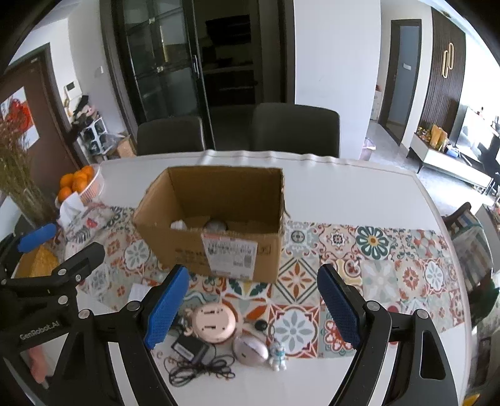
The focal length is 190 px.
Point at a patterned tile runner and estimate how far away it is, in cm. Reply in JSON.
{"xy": [405, 269], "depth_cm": 32.5}
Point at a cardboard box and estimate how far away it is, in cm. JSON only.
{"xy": [242, 196], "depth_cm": 38.6}
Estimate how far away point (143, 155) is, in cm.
77.9
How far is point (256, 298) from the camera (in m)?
0.330
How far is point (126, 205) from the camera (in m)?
0.523
